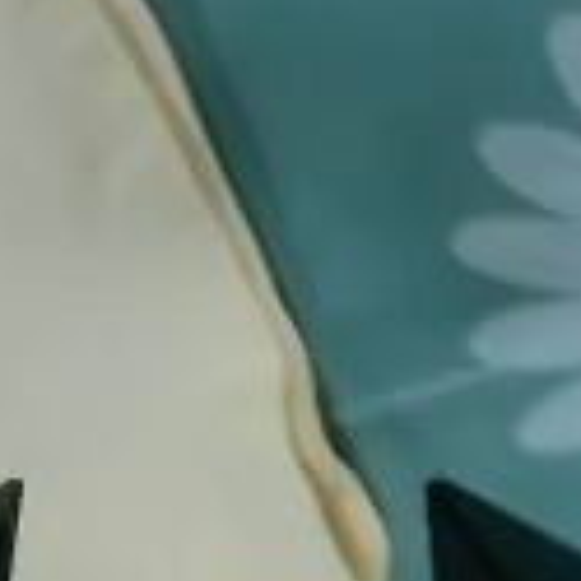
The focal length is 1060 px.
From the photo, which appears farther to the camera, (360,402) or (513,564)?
(360,402)

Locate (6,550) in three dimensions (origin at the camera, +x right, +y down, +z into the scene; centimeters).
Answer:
(-4.9, 4.5, 18.0)

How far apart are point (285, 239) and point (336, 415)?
4.2 cm

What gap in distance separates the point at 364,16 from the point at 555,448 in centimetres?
9.3

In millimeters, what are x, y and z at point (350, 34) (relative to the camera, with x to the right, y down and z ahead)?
(12, -50, 208)

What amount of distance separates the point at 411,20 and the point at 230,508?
4.98 inches

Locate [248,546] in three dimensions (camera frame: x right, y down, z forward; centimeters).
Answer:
(-1.0, 6.3, 26.3)

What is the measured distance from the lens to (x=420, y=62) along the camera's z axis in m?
0.204

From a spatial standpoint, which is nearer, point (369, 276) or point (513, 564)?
point (513, 564)

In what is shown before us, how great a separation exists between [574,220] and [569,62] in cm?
2.9

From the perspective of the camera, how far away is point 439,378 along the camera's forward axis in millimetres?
225

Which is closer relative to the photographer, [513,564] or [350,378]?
[513,564]

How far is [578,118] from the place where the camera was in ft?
0.634

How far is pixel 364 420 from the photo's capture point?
237 mm

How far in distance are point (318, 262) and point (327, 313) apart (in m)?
0.012

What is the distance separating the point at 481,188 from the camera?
206mm

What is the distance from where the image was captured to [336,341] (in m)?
0.234

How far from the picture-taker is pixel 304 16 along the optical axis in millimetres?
212

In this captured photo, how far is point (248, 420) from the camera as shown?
0.825 ft

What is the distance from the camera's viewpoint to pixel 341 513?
0.814 feet

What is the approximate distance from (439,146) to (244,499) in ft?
0.336
